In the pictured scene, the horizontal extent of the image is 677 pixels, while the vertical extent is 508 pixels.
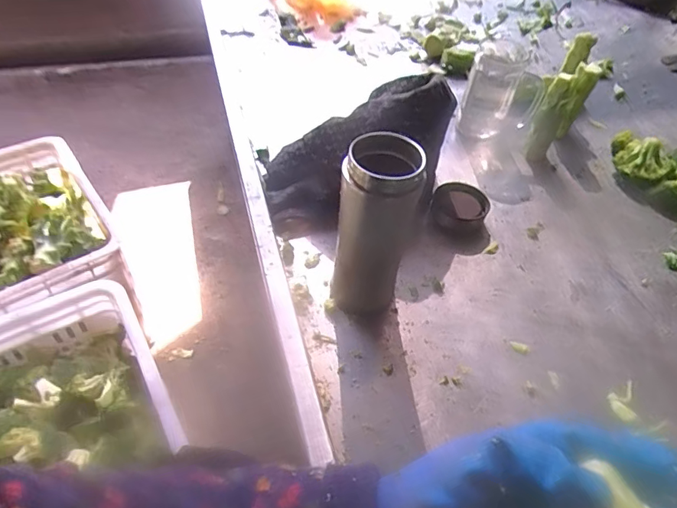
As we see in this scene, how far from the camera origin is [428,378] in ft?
1.534

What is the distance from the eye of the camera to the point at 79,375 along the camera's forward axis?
63.4cm

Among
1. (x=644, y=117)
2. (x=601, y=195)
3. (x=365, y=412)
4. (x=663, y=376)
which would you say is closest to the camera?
(x=365, y=412)

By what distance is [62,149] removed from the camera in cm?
90.0

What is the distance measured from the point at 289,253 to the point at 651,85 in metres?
0.805

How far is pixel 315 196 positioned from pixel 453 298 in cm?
20.6

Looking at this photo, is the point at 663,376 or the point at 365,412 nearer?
the point at 365,412

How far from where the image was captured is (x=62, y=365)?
2.153 feet

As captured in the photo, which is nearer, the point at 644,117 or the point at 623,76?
the point at 644,117

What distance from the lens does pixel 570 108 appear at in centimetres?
70.1

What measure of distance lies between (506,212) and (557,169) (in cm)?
14.3

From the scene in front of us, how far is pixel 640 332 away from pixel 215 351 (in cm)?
71.7

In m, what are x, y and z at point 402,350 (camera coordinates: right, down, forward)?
(0.066, 0.100, 0.487)

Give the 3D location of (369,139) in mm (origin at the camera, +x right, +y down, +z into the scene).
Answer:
(27, -100, 414)

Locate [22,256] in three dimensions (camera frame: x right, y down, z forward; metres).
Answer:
(-0.521, 0.003, 0.777)

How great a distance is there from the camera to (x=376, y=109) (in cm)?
53.2

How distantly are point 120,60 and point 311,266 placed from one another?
138.6 cm

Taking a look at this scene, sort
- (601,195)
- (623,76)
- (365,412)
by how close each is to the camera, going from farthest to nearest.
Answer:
(623,76), (601,195), (365,412)

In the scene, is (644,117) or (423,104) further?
(644,117)

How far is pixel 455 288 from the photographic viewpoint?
548 millimetres

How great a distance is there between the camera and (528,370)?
482mm

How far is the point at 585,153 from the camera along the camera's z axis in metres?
0.743

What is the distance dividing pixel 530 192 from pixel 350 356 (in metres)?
0.382
